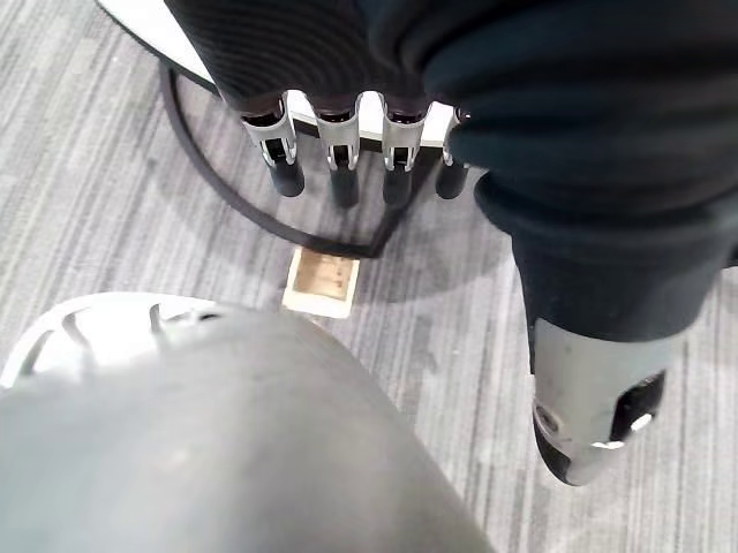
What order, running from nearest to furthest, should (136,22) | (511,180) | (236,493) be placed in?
(511,180) < (236,493) < (136,22)

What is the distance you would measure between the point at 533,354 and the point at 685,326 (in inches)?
1.42

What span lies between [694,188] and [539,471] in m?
0.529

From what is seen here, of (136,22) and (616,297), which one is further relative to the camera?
(136,22)

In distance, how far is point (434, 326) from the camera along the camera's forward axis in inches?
19.63

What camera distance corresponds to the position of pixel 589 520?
475 mm

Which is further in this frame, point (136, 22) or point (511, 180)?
point (136, 22)

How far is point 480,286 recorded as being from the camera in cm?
52.2

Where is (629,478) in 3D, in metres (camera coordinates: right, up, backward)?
(0.355, -0.274, -0.494)

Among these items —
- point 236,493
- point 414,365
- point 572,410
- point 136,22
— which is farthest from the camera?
point 414,365

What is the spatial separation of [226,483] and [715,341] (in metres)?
0.725

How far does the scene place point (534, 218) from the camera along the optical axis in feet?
0.224

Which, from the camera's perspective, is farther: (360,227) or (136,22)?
(360,227)

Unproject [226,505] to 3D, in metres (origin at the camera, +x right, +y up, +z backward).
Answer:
(-0.067, -0.095, -0.151)

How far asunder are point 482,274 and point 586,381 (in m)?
0.444

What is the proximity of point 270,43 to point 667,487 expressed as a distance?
0.702 m

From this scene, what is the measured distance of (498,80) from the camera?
46mm

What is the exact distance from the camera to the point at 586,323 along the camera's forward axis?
0.270 feet

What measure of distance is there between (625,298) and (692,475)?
65.9cm

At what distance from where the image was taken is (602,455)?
0.388 ft

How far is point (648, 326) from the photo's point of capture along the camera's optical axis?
7.8cm

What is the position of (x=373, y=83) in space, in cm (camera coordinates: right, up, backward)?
(-0.1, 4.5, -7.7)

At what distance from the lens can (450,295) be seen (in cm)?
51.2
